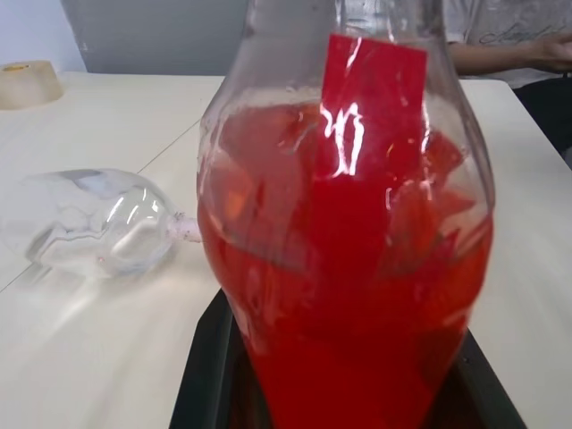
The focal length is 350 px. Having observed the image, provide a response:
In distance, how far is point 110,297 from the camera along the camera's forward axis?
0.739ft

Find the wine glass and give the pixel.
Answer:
(94,222)

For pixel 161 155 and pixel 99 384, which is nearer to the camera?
pixel 99 384

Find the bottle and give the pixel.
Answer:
(349, 249)

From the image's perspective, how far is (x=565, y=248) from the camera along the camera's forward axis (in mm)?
240

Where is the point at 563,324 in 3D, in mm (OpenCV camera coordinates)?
(156, 60, 194)

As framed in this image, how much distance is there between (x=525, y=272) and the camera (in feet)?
0.738

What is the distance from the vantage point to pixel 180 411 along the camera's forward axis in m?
0.055

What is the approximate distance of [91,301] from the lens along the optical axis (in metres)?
0.223

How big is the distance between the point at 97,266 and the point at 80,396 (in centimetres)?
7.8

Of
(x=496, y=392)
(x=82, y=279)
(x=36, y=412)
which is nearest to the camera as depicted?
(x=496, y=392)

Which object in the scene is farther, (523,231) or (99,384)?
(523,231)

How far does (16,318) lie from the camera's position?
21.5 centimetres

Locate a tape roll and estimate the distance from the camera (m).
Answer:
(28, 83), 0.541 m

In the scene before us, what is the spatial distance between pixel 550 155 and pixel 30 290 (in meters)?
0.451

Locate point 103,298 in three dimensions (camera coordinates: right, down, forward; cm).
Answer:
(-11.7, 5.2, 22.4)

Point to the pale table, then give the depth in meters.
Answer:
(88, 357), 0.193 meters

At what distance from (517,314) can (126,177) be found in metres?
0.251

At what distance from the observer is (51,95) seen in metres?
0.575

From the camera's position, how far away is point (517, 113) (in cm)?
42.1

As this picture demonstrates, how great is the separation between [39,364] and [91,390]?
3.9 centimetres
